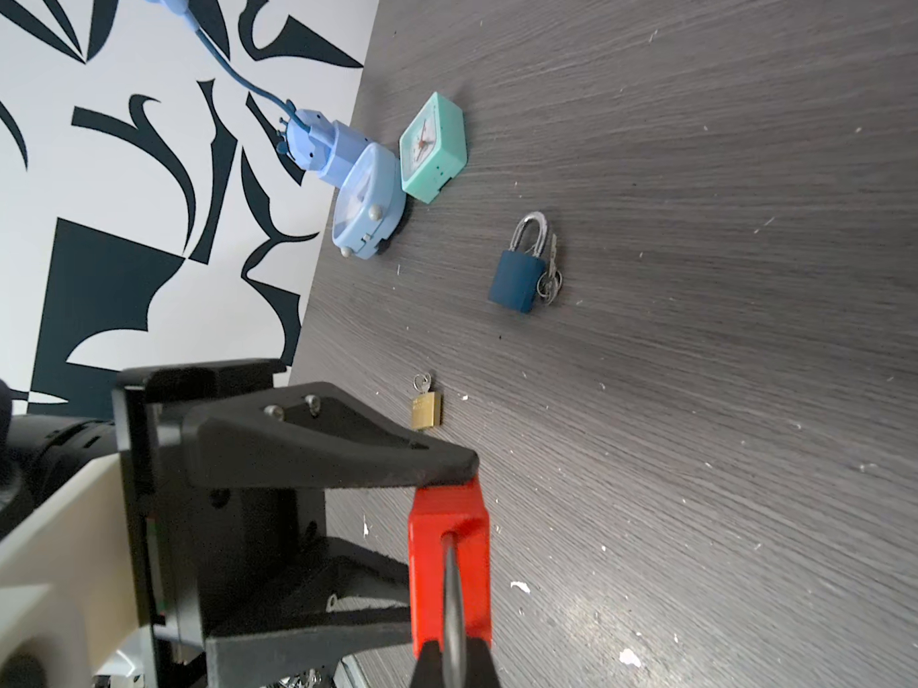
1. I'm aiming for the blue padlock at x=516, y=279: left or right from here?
right
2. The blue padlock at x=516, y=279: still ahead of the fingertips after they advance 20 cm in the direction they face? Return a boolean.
True
